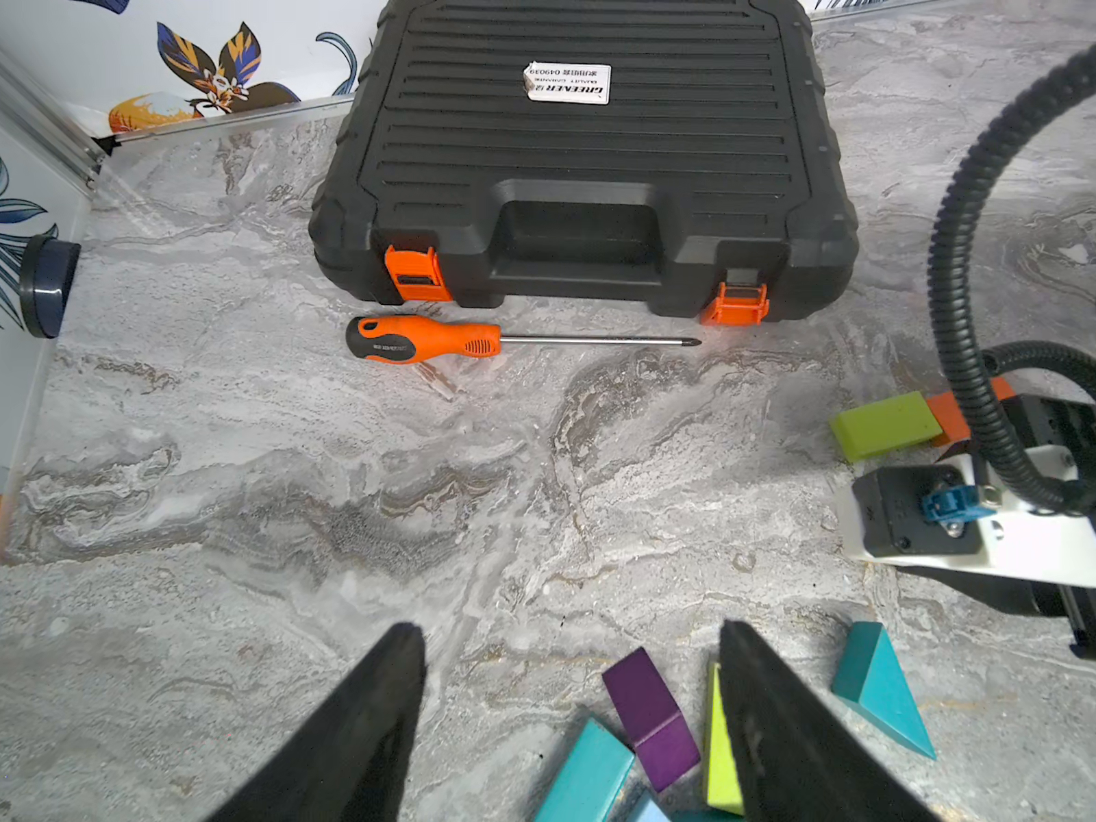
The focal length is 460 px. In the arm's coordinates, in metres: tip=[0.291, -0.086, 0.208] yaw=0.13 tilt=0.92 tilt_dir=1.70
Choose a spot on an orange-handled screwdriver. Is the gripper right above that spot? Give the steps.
Orange-handled screwdriver: pixel (436, 339)
Going straight down, the gripper lands at: (574, 635)
Error right in the image ≈ -0.098 m
Error up in the image ≈ 0.179 m
Image right, in the arm's axes = (cos(yaw), sin(yaw)) = (cos(0.13), sin(0.13)) = (0.992, 0.130)
Image up, in the arm's axes = (-sin(yaw), cos(yaw)) = (-0.130, 0.992)
Move = error right × image right + error up × image up = -0.098 × (0.992, 0.130) + 0.179 × (-0.130, 0.992) = (-0.120, 0.165) m
Target = tip + move = (0.291, -0.086) + (-0.120, 0.165) = (0.171, 0.079) m
Distance to move = √((-0.120)² + 0.165²) = 0.204 m
Lined up (within 0.02 m)? 0.204 ≥ 0.02, so no
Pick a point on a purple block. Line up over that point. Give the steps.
Purple block: pixel (650, 705)
Going straight down, the gripper lands at: (574, 635)
Error right in the image ≈ 0.040 m
Error up in the image ≈ -0.031 m
Image right, in the arm's axes = (cos(yaw), sin(yaw)) = (cos(0.13), sin(0.13)) = (0.992, 0.130)
Image up, in the arm's axes = (-sin(yaw), cos(yaw)) = (-0.130, 0.992)
Move = error right × image right + error up × image up = 0.040 × (0.992, 0.130) + (-0.031) × (-0.130, 0.992) = (0.044, -0.026) m
Target = tip + move = (0.291, -0.086) + (0.044, -0.026) = (0.335, -0.112) m
Distance to move = √(0.044² + (-0.026)²) = 0.051 m
Lined up before the move (within 0.02 m)? 0.051 ≥ 0.02, so no
